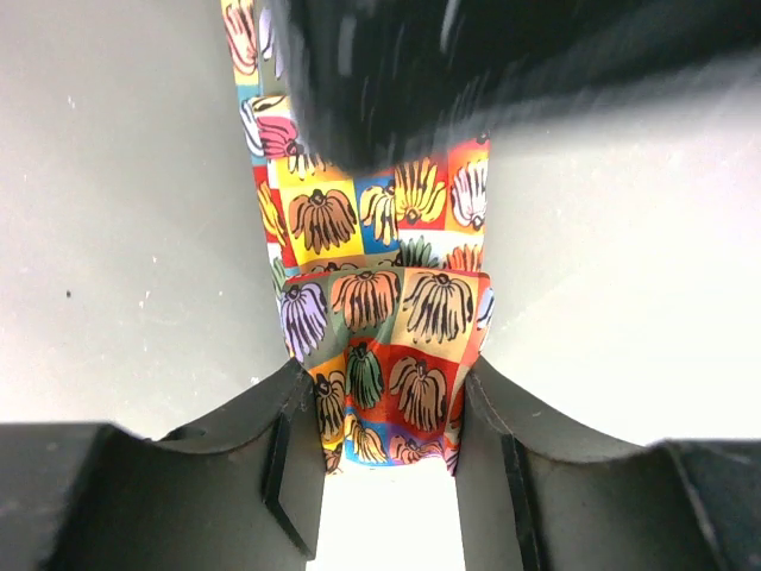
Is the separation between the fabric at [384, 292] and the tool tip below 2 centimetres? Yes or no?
no
